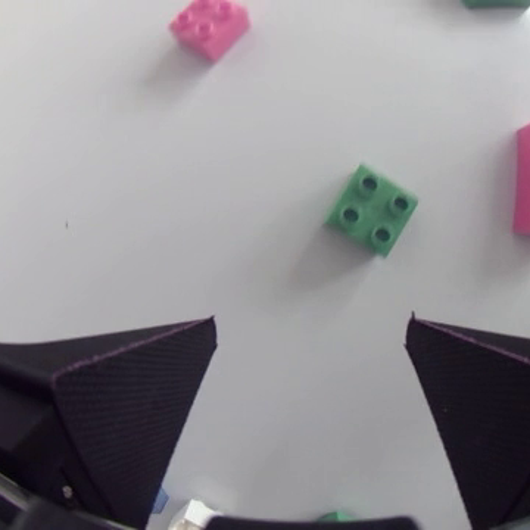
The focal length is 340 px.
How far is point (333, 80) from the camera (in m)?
0.160
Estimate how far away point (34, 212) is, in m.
0.160
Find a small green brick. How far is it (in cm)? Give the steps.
Pixel: (374, 209)
Edge pixels: (342, 192), (402, 229)
Apparent size = √((402 - 342)² + (229 - 192)²) = 70 px
Actual size ≈ 3.1 cm
Distance = focal length × actual size / apparent size = 340 × 3.1 / 70 = 15.1 cm
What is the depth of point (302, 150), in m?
0.161
